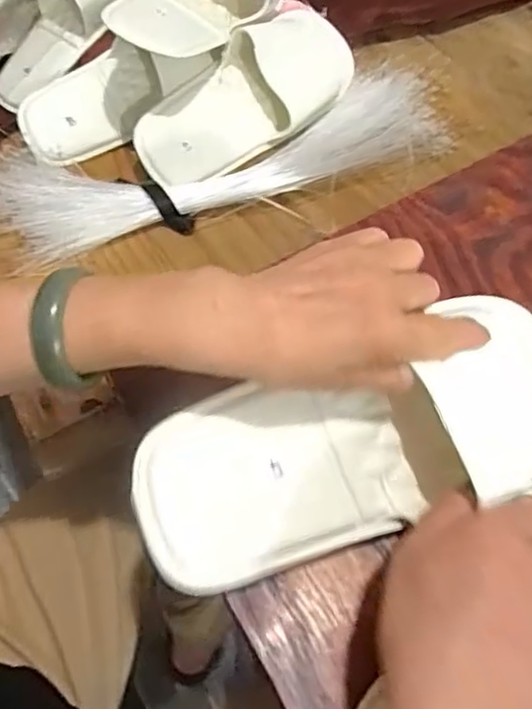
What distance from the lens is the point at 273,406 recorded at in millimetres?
350

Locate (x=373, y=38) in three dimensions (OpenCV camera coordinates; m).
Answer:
(0.124, -0.375, 0.669)

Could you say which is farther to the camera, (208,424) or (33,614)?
(33,614)

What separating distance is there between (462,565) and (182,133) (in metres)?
0.410

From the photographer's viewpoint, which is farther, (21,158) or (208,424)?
(21,158)

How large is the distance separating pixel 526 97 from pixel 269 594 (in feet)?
1.874

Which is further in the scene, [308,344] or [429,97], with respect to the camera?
[429,97]

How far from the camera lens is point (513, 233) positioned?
486 mm

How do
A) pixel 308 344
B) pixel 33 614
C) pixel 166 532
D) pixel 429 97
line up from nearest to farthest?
pixel 308 344 → pixel 166 532 → pixel 33 614 → pixel 429 97

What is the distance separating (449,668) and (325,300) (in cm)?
15.2

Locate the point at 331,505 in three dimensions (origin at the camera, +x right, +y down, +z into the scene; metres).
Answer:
(0.032, 0.073, 0.355)

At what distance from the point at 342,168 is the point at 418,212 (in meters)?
0.099

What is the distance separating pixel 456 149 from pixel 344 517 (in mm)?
405

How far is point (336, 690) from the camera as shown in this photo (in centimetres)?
34.5

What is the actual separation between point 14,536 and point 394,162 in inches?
18.27

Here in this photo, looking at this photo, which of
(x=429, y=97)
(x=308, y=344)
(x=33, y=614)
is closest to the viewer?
(x=308, y=344)

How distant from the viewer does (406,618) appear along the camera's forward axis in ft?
0.939

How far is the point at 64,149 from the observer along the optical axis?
54.3 cm

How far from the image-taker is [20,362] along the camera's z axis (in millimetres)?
315

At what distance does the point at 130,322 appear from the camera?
11.55 inches

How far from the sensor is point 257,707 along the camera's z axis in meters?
0.510

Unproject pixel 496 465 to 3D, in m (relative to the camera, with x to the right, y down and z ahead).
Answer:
(0.111, 0.047, 0.335)

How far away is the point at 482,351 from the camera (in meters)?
0.361
